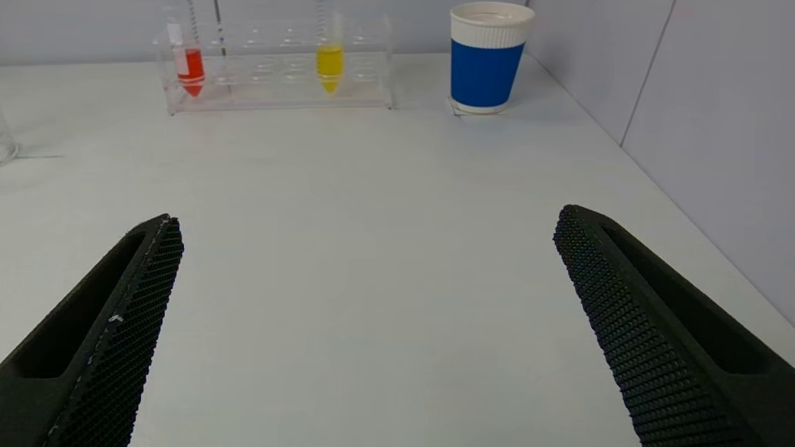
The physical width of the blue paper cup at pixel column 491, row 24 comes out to 6.3 centimetres.
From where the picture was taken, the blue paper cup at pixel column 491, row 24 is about 43.9 centimetres away.
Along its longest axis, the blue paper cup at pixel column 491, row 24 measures 10.8 centimetres.
